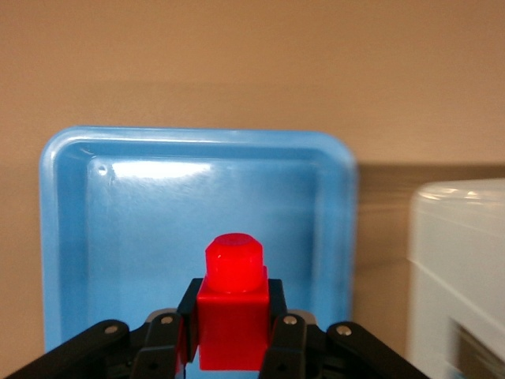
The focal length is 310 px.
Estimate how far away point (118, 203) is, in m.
0.287
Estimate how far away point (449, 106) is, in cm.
28.3
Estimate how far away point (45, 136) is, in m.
0.282
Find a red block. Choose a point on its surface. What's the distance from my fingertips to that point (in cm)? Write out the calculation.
Where the fingertips would meet: at (235, 308), depth ≈ 16.4 cm
Red block: at (232, 299), depth ≈ 13.5 cm
Ahead = object depth − fingertip depth = 13.5 − 16.4 = -2.9 cm
Right of the fingertips ≈ 0.0 cm
Down from the fingertips ≈ -1.5 cm
Distance = √(ahead² + right² + down²) = √((-2.9)² + 0.0² + (-1.5)²) = 3.3 cm
